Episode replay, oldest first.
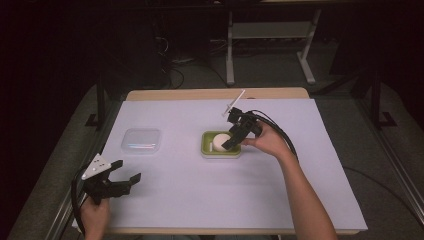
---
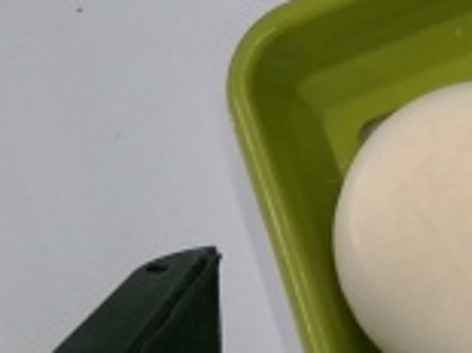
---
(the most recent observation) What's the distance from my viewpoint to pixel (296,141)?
16.6 centimeters

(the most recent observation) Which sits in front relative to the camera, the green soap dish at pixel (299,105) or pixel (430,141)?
pixel (430,141)

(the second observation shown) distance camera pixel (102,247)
20.0 centimeters

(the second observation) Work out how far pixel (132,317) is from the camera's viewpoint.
7.8 centimeters

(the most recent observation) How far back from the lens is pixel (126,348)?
7.1 centimeters

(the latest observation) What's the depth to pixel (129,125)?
20.9 centimeters

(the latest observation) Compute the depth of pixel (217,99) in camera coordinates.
20.1 centimeters

